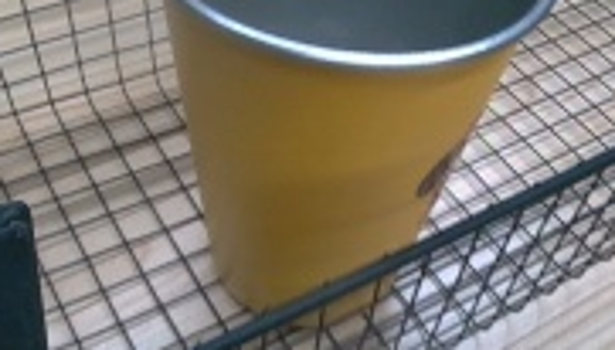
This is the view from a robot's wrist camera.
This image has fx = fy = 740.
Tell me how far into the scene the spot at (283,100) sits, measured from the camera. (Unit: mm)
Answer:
~133 mm
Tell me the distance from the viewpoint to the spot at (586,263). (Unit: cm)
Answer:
~23.7 cm
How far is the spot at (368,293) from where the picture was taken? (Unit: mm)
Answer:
~208 mm
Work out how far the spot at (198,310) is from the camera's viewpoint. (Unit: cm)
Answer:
~21.6 cm
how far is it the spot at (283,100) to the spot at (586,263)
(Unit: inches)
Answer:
~5.8 in
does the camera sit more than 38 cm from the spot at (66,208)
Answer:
Nope
